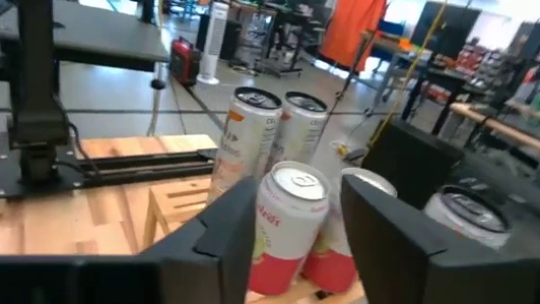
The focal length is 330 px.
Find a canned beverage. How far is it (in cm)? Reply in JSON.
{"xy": [295, 187], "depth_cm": 28.8}
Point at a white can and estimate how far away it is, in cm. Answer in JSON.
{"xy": [305, 116], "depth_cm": 36.8}
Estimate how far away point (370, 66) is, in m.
5.608
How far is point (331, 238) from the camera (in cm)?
32.2
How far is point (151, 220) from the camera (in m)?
0.425
